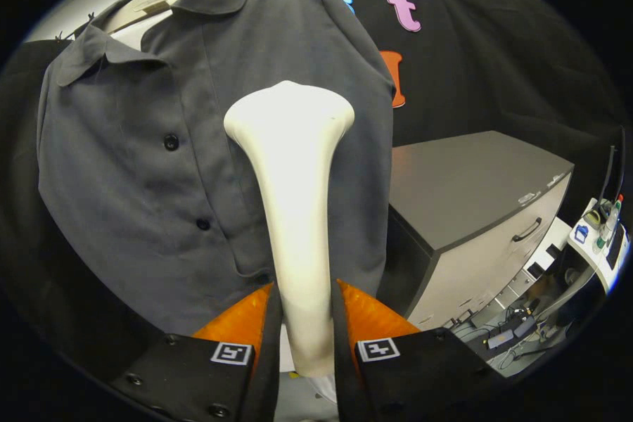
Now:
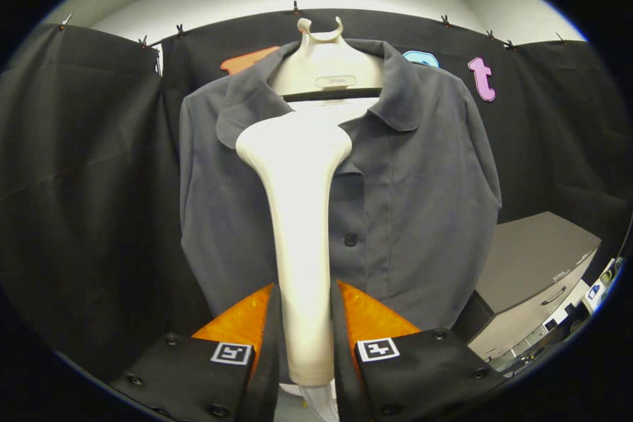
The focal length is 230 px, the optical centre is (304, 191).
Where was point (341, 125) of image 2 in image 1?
[149, 31]
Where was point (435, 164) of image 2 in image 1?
[268, 41]
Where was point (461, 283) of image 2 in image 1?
[367, 201]
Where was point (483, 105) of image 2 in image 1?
[406, 34]
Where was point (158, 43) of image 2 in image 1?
[72, 34]
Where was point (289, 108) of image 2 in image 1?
[106, 36]
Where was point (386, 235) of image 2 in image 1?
[213, 133]
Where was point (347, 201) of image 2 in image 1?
[156, 101]
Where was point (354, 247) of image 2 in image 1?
[176, 154]
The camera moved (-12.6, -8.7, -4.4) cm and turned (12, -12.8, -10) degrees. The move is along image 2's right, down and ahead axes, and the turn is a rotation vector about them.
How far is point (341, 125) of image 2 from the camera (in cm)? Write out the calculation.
In image 1: (149, 31)
Lens distortion: too large to triangulate
Depth ≈ 23.7 cm
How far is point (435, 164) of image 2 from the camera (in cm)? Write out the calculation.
In image 1: (268, 41)
Lens distortion: too large to triangulate
Depth ≈ 24.9 cm
